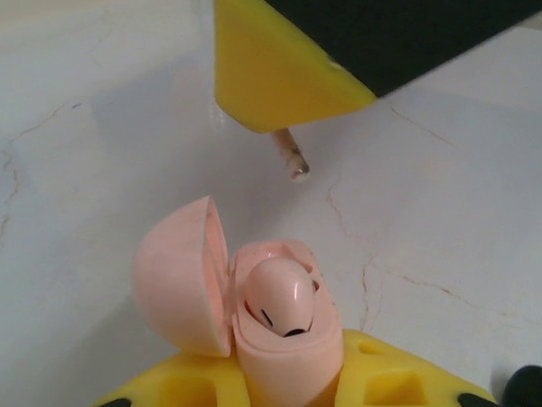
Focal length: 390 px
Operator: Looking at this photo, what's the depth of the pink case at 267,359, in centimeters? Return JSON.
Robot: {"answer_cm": 6.5}
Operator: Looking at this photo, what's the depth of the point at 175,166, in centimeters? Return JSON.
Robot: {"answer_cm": 23.8}
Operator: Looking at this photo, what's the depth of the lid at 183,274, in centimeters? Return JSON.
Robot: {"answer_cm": 6.5}
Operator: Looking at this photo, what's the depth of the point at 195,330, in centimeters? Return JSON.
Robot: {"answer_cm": 6.5}
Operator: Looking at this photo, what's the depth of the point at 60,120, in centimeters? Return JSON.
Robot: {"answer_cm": 28.5}
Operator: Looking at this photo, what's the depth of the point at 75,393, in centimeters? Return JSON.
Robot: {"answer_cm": 13.5}
